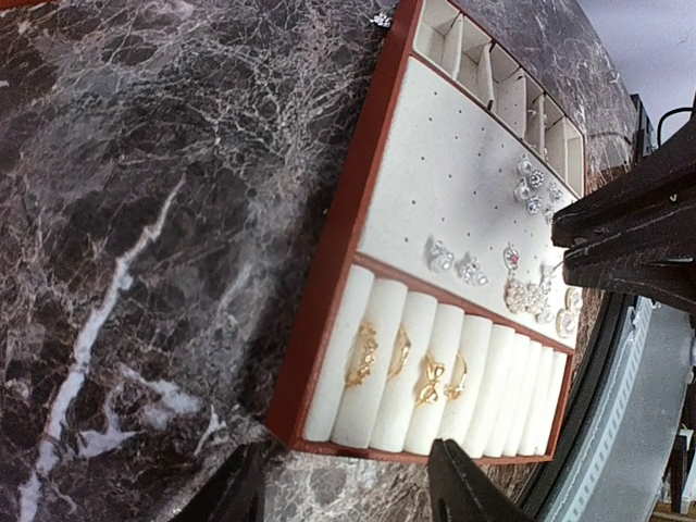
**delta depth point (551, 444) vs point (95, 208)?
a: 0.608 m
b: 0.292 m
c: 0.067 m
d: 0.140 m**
c

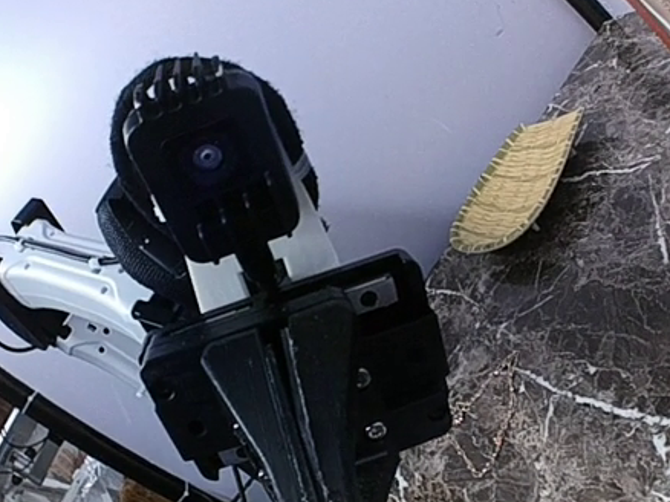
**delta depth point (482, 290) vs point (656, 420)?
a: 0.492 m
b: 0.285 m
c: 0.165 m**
b

